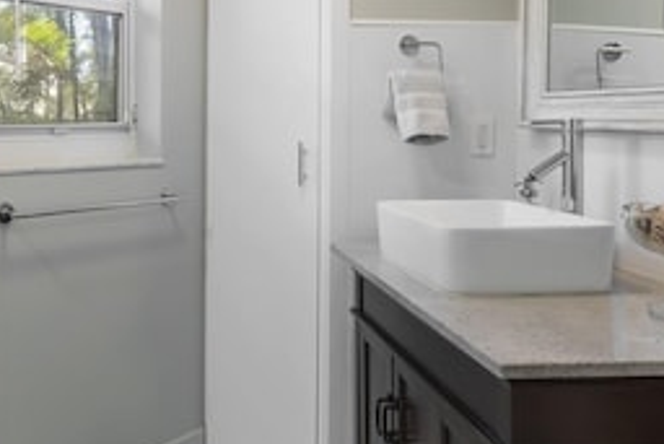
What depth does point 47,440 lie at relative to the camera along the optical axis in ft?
6.90

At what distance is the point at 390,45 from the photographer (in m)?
2.28

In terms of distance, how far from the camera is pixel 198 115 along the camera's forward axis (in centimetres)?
247

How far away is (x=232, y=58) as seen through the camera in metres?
2.43

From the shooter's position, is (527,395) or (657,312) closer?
(527,395)

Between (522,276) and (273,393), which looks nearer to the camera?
(522,276)

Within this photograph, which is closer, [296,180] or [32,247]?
[32,247]

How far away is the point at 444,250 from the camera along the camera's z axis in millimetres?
1609

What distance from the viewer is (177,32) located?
7.73ft

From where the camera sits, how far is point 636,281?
186 centimetres

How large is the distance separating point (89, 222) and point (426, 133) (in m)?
1.03

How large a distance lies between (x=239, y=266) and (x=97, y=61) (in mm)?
838

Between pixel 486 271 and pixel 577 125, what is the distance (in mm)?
639

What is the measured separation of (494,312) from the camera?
1485 millimetres

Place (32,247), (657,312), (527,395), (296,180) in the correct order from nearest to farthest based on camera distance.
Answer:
(527,395), (657,312), (32,247), (296,180)

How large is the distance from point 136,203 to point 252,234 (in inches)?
16.5

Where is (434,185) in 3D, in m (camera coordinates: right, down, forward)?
(0.29, -0.13, 2.38)

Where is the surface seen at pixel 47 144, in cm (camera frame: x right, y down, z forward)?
(-88, -24, 213)

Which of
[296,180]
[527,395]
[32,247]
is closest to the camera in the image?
[527,395]

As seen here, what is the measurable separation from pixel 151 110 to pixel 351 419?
3.75 ft

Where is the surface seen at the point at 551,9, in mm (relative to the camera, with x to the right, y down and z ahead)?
(605, -617, 2199)

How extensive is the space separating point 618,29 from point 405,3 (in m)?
0.62

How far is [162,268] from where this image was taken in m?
2.42
